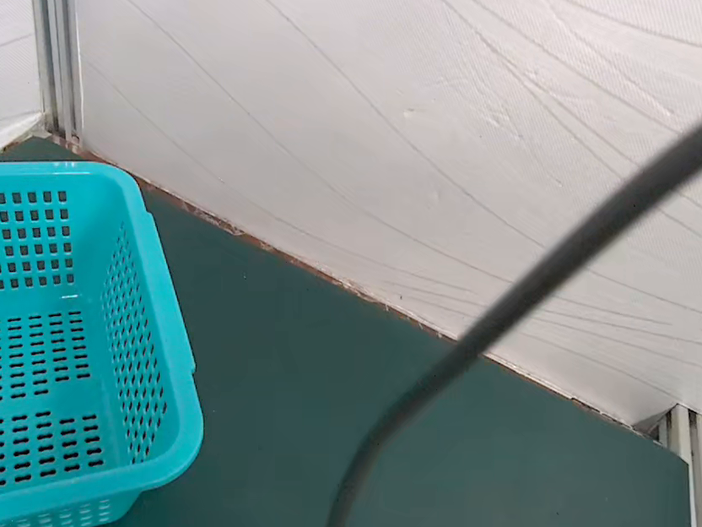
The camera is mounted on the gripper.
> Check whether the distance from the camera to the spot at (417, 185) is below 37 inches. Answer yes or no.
Yes.
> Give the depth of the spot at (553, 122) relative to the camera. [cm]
49.1
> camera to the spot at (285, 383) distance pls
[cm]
46.2
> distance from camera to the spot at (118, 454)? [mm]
371
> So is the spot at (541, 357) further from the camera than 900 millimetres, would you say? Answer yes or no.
No.
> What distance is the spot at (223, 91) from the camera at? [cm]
58.8
